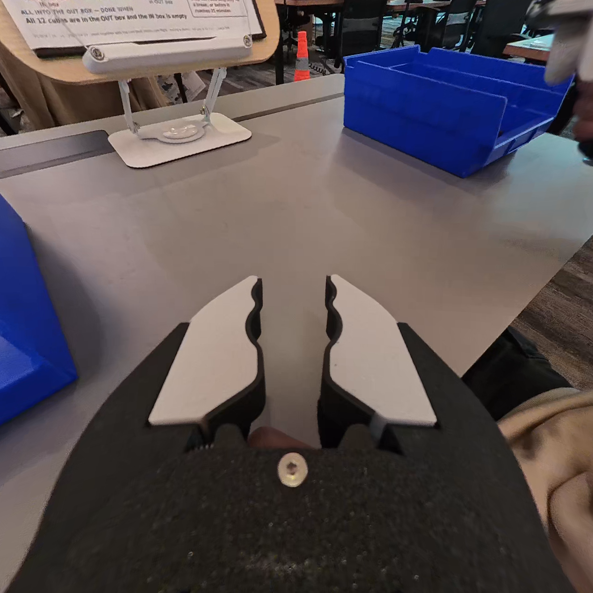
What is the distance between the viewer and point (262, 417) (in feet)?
0.57

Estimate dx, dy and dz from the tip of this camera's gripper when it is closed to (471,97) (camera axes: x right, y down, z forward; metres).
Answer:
(0.223, -0.242, 0.172)

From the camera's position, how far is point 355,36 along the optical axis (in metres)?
2.31

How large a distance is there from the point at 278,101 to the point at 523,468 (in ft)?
2.54

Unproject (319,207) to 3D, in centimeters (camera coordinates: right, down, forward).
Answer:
(3.1, -12.0, 33.3)

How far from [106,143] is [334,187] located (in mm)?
421

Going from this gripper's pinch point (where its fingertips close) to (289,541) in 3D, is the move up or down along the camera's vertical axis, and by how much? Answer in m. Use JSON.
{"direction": "down", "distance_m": 0.049}

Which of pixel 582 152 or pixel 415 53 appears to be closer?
pixel 582 152

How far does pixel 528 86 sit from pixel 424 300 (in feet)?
1.54

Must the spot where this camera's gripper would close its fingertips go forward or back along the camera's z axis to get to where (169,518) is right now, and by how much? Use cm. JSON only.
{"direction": "back", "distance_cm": 10.1}

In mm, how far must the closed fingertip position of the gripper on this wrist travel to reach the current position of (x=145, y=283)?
184

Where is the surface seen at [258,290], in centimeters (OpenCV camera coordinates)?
(-1.9, -0.3, 12.2)

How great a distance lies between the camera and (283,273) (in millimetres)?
259

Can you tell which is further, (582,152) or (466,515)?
(582,152)

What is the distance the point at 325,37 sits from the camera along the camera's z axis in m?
2.37

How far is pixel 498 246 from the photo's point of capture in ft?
0.94

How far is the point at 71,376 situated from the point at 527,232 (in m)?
0.48

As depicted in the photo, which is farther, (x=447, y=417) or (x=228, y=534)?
(x=447, y=417)

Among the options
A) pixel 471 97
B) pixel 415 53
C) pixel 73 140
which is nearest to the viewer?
pixel 471 97

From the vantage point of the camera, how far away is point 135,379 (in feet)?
0.23

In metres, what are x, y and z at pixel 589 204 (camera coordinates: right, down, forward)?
(0.400, -0.125, 0.340)

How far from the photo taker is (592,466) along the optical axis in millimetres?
223

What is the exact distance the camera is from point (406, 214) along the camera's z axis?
324mm

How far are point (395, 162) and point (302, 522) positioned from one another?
48.1 cm

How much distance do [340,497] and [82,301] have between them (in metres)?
0.28

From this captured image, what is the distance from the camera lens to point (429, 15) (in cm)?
263.0

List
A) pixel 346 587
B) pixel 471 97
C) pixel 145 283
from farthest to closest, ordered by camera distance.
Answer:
pixel 471 97, pixel 145 283, pixel 346 587
